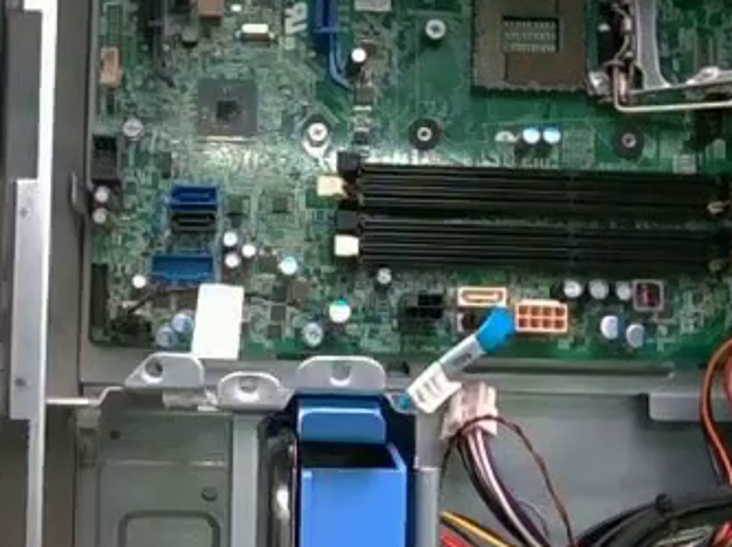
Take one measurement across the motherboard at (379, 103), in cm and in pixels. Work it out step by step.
True size ≈ 23.0 cm
Opposite edges: (93, 103), (722, 103)
Apparent size = 722 - 93 = 629 px
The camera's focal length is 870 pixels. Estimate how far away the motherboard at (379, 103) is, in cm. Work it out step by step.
Distance = focal length · true size / apparent size = 870 · 23.0 / 629 = 31.8 cm
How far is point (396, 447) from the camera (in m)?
0.18
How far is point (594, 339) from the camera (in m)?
0.32
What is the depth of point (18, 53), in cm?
16.3
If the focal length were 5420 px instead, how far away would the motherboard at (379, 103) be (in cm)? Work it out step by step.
Distance = focal length · true size / apparent size = 5420 · 23.0 / 629 = 198.2 cm
